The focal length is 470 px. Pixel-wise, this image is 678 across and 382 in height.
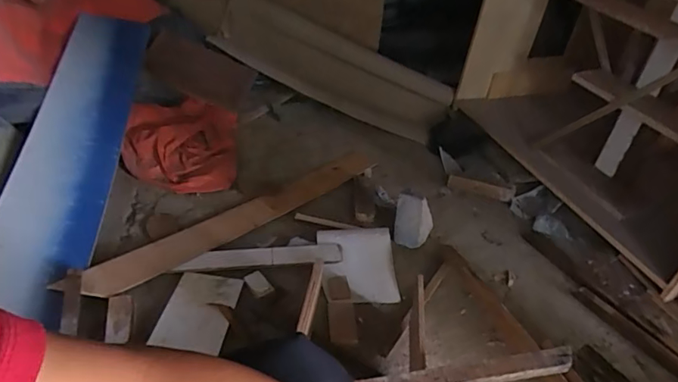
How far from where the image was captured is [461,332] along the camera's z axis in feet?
3.30

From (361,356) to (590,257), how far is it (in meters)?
0.69

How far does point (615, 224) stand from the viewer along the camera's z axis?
129.7 cm

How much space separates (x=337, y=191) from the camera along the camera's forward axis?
1349 mm

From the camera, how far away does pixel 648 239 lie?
1.23 meters

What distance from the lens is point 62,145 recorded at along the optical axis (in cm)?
117.1

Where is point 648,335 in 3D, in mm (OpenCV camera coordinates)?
(681, 318, 1046)

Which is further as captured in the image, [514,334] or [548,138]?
[548,138]

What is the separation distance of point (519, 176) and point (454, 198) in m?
0.25

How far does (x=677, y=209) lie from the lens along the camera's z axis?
1215 mm

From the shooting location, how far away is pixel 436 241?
48.74 inches

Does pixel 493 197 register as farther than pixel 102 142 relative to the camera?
Yes

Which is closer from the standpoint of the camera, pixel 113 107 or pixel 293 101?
pixel 113 107

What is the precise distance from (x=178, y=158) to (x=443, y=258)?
0.75 meters

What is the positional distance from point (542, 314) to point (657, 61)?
0.77 metres

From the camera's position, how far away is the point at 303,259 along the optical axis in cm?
106.6

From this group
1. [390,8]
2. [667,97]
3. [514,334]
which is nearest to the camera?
[514,334]

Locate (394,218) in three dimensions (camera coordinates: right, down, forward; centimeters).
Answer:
(14.4, 7.2, 123.3)

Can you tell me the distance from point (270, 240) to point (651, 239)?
972 mm

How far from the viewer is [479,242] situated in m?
1.26

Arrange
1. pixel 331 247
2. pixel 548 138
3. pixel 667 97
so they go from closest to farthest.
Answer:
pixel 331 247 < pixel 667 97 < pixel 548 138

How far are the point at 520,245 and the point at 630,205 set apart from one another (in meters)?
0.34

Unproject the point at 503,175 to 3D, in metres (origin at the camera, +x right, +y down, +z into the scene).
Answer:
(0.510, -0.048, 1.472)
